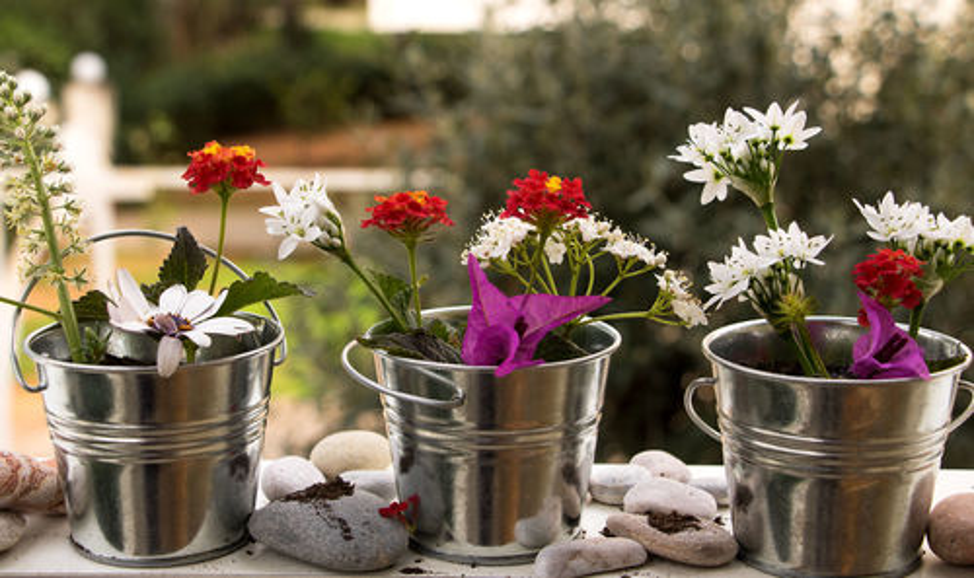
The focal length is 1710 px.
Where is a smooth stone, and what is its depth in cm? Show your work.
Pixel: (332, 532)
Edge pixels: (248, 524), (408, 540)
Size in pixels = √((408 - 248)² + (540 - 524)²) = 161 px
Real size ≈ 6.3 cm
Depth = focal length · real size / size in pixels = 1710 · 6.3 / 161 = 66.9 cm
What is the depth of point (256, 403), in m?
0.677
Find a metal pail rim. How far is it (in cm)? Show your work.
Pixel: (149, 368)
Edge pixels: (32, 359), (283, 339)
Size in pixels = √((283 - 32)² + (359 - 339)²) = 252 px
Real size ≈ 9.7 cm
Depth = focal length · real size / size in pixels = 1710 · 9.7 / 252 = 65.8 cm
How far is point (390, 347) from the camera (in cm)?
65.4
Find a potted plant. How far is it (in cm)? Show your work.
Pixel: (493, 359)
Edge pixels: (513, 561), (517, 180)
Size in pixels = √((517 - 513)² + (561 - 180)²) = 381 px
Real size ≈ 14.7 cm
Depth = focal length · real size / size in pixels = 1710 · 14.7 / 381 = 66.0 cm
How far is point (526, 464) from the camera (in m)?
0.657
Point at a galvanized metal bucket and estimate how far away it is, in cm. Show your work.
Pixel: (158, 442)
Edge pixels: (139, 563), (170, 236)
Size in pixels = √((170 - 139)² + (563 - 236)²) = 328 px
Real size ≈ 12.8 cm
Depth = focal length · real size / size in pixels = 1710 · 12.8 / 328 = 66.7 cm
